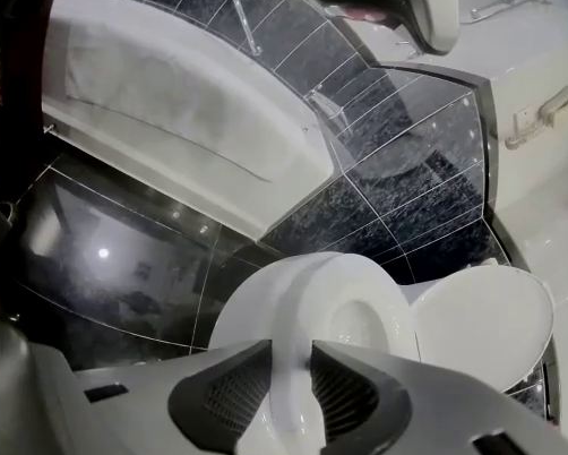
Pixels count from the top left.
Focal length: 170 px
Q: Does pixel (180, 352) appear deeper in the image than the black tiled wall located at (416, 174)?
A: no
